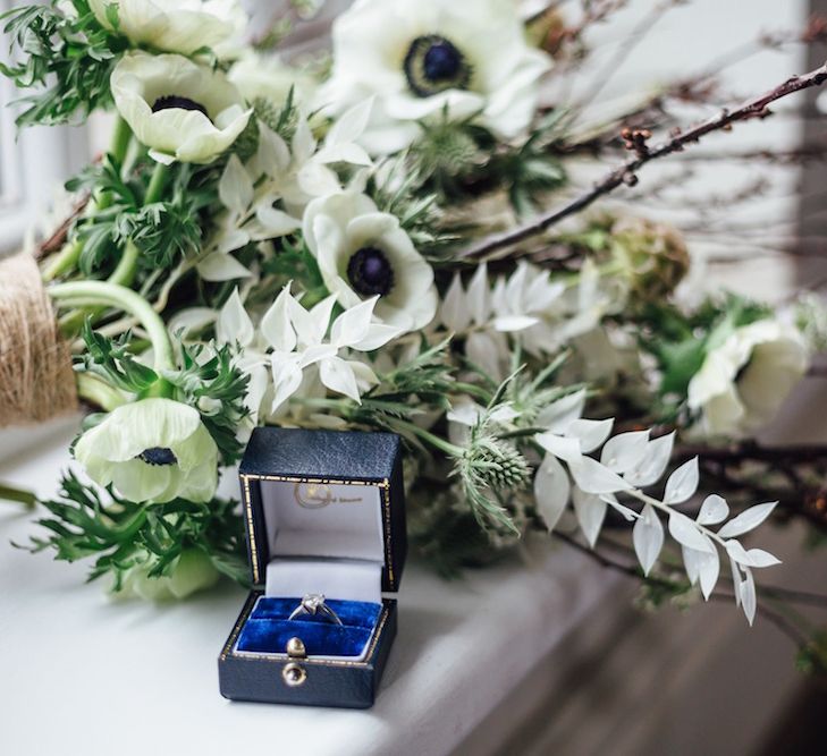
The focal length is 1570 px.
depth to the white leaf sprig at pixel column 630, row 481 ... 54.9 cm
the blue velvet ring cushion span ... 4.5 cm
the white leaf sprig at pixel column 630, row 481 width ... 4.7 cm
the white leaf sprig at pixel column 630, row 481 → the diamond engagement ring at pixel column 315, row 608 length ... 11.7 cm
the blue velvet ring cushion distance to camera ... 52.9 cm
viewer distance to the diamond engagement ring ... 53.3 cm
